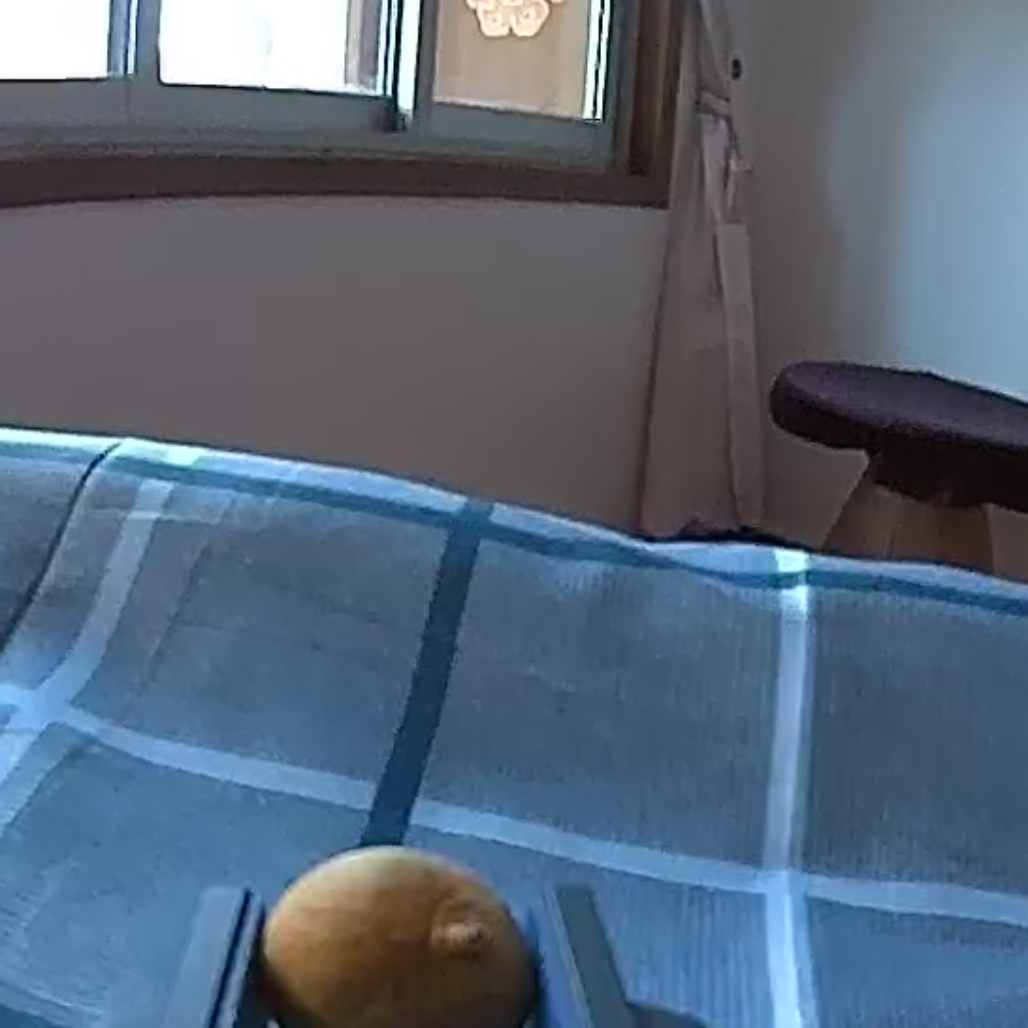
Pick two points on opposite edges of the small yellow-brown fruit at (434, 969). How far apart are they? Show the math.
Actual size ≈ 2.6 cm
Edges: (262, 969), (533, 969)
Size in pixels = 533 - 262 = 271 px
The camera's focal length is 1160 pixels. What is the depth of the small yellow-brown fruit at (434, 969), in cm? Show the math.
Depth = focal length × actual size / size in pixels = 1160 × 2.6 / 271 = 11.1 cm
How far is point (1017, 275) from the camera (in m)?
2.041
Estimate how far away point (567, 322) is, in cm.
212.0
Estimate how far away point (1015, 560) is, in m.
2.197
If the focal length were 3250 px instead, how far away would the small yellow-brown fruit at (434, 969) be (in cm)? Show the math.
Depth = focal length × actual size / size in pixels = 3250 × 2.6 / 271 = 31.2 cm
